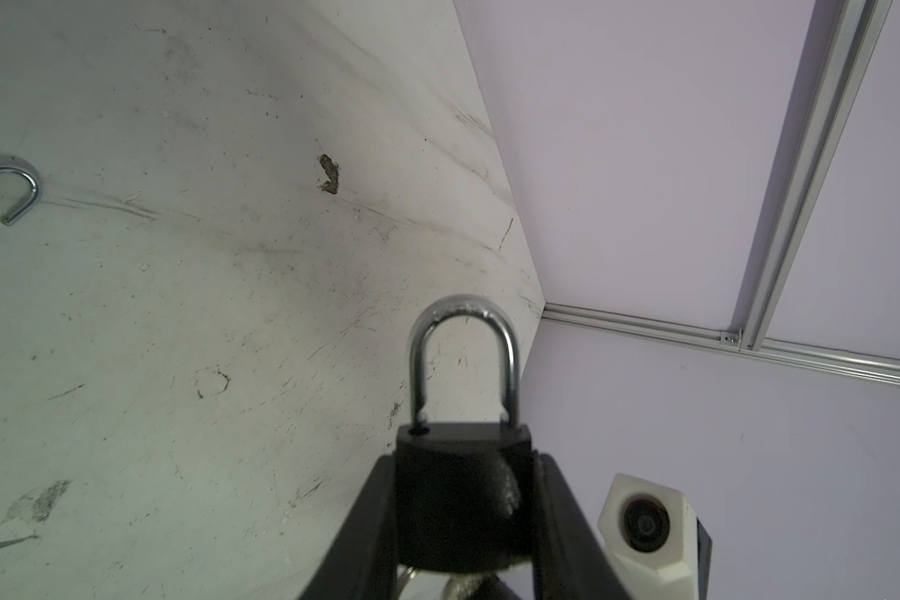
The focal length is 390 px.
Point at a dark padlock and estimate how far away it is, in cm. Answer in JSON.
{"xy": [463, 464], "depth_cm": 8.5}
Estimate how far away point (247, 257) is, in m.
0.276
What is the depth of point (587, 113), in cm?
52.5
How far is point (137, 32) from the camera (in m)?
0.212
